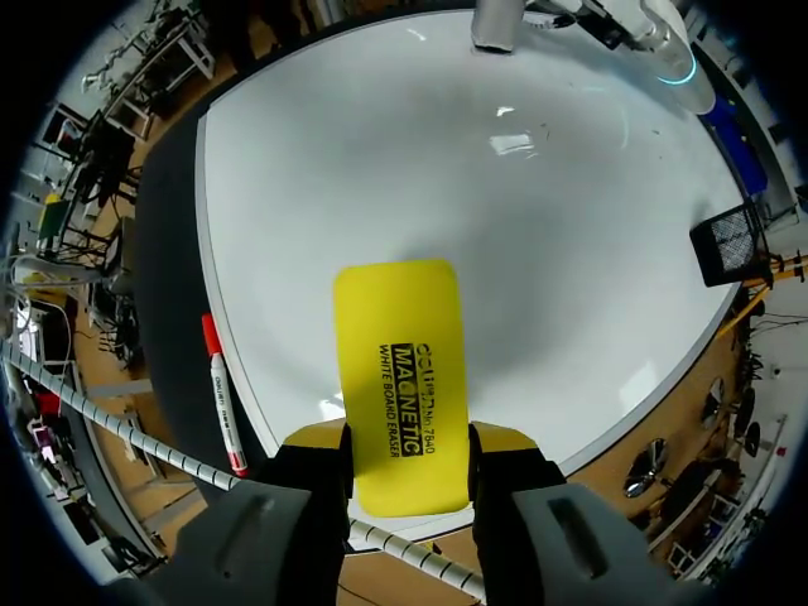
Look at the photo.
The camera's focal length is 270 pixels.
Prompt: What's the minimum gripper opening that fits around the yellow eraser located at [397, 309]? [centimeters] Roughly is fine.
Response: To fit around the yellow eraser located at [397, 309], the fingers should spread 5 cm.

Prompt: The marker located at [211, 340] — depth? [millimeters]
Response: In this image, the depth of the marker located at [211, 340] is roughly 187 mm.

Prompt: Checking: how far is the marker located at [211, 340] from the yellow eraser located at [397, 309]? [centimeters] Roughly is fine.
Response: As the crow flies, the marker located at [211, 340] to the yellow eraser located at [397, 309] is 19 cm.

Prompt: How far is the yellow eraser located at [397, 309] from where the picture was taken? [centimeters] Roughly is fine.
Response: The distance from the camera to the yellow eraser located at [397, 309] is 10 cm.

